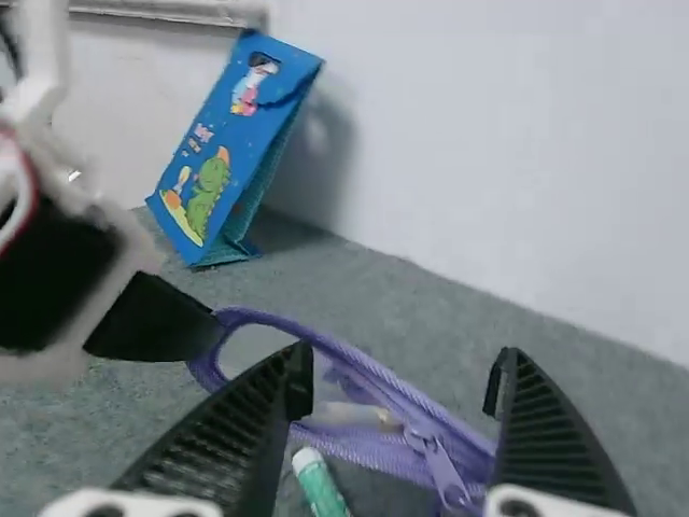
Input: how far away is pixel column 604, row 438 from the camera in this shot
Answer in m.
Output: It's about 0.363 m away.
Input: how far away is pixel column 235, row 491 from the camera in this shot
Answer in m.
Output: It's about 0.077 m away.
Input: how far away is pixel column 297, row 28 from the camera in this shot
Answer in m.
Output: It's about 0.597 m away.
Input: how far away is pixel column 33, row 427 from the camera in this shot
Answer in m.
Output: It's about 0.352 m away.
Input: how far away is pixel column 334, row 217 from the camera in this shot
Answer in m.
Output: It's about 0.650 m away.
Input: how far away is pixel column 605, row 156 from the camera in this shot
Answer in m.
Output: It's about 0.430 m away.
